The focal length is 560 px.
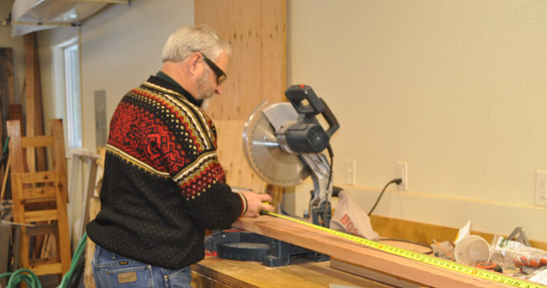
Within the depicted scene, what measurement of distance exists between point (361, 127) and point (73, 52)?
19.6ft

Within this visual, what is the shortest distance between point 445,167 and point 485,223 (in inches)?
11.8

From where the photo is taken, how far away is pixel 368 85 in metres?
2.75

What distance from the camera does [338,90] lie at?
9.61 ft

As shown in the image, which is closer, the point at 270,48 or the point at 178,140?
the point at 178,140

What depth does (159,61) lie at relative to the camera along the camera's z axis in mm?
4754

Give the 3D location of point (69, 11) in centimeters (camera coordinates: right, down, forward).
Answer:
(-216, -141, 593)

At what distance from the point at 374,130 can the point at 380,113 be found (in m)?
0.10

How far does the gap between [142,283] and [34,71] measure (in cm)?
723

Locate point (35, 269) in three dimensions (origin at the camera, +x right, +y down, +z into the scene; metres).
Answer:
(-2.20, 1.16, 5.17)

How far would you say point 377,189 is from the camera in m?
2.71

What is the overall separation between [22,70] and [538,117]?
8.21m

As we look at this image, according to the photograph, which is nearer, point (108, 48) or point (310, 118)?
point (310, 118)

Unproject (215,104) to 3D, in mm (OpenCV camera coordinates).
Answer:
(-390, -265, 3783)

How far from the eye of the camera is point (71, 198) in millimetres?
6727

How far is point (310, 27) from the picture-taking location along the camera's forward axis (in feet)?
10.1

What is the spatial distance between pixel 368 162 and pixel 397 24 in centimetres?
68

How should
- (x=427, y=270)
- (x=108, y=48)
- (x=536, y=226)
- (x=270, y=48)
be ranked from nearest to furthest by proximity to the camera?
(x=427, y=270) < (x=536, y=226) < (x=270, y=48) < (x=108, y=48)

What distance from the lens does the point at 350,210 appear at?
223 centimetres

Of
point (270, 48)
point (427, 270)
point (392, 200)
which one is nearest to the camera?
point (427, 270)

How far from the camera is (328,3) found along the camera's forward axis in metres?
2.95

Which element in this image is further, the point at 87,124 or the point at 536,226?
the point at 87,124

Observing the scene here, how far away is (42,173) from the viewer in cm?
505
